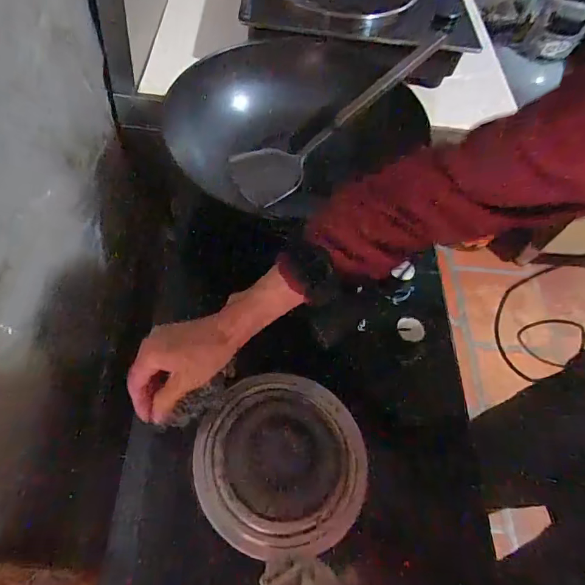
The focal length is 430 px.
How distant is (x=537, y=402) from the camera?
52.4cm

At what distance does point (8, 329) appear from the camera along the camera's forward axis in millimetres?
415

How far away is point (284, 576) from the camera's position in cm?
42.4

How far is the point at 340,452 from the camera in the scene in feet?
1.65

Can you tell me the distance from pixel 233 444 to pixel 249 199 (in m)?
0.33

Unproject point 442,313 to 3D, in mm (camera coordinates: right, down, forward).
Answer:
(189, 26, 572)

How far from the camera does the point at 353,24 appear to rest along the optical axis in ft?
2.40

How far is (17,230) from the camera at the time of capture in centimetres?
44.1

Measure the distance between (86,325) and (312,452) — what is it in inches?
13.20

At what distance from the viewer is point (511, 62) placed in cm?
136.4

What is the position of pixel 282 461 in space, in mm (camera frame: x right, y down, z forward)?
(-14, 187, 485)

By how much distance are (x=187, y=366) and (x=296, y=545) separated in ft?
0.71

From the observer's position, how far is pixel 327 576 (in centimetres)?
42.8

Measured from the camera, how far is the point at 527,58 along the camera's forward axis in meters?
1.35

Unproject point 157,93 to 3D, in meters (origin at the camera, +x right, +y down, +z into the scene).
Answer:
(-0.251, -0.367, 0.754)

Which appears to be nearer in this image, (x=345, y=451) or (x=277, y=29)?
(x=345, y=451)

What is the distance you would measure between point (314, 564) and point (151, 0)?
160.1 centimetres

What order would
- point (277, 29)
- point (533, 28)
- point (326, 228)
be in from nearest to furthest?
point (326, 228), point (277, 29), point (533, 28)

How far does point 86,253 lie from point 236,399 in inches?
11.39

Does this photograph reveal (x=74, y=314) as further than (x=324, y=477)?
Yes

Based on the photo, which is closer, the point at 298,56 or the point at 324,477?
the point at 324,477

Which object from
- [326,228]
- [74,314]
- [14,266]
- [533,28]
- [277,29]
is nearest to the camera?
[14,266]

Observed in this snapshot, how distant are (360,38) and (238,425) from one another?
670 mm
